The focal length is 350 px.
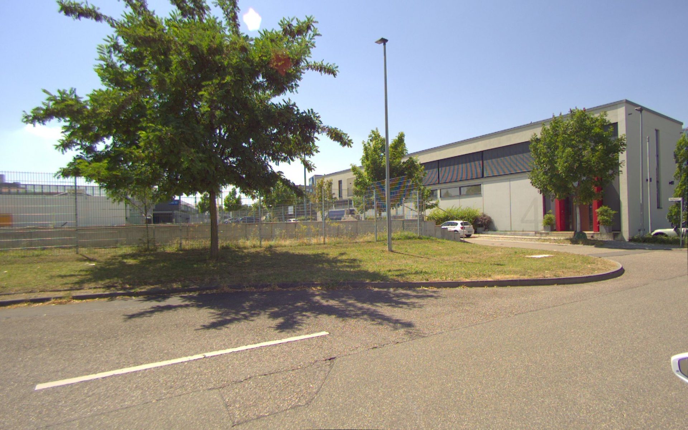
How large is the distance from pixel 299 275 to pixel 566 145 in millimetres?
22715

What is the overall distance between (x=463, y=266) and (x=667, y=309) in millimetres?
3966

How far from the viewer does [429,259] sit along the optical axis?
10.5m

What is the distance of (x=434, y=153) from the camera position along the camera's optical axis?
39968 millimetres

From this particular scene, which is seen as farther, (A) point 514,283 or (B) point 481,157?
(B) point 481,157

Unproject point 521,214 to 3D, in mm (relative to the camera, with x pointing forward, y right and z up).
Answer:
(31546, 15608, 296)

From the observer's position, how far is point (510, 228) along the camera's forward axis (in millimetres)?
32415

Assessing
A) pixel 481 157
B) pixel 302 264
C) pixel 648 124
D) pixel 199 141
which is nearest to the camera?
pixel 199 141

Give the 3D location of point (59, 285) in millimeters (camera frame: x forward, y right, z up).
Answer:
(6233, -5069, -1153)

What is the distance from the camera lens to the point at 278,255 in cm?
1016

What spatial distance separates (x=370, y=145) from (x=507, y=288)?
14.1 metres

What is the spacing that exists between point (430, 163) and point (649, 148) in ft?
62.8

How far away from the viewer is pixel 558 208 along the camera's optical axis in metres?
28.7

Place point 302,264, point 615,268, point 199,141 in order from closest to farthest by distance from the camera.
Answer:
point 199,141, point 302,264, point 615,268

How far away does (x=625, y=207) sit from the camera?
25.4 metres

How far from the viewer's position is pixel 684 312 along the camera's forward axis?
580 cm

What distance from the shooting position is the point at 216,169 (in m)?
9.29

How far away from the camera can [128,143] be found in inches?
334

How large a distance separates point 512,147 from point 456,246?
2238cm

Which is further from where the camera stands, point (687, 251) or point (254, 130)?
point (687, 251)

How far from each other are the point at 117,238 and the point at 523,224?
30.7 metres

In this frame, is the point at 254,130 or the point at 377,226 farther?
the point at 377,226

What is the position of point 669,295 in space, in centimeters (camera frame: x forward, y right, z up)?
(699, 638, -149)
